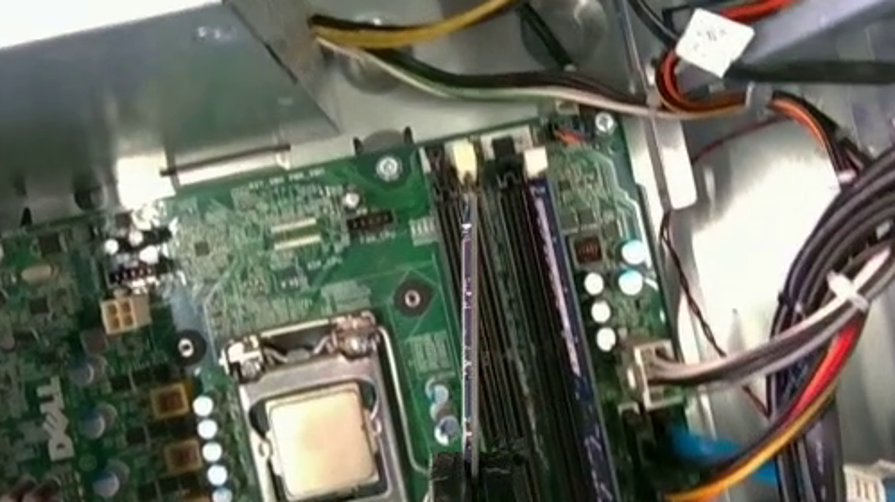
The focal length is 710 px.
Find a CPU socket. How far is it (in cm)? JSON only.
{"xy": [318, 382], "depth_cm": 22.6}
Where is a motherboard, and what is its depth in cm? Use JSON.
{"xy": [191, 377], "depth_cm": 22.9}
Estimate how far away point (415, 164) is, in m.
0.234
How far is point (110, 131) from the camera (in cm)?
15.9
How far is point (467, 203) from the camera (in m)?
0.226
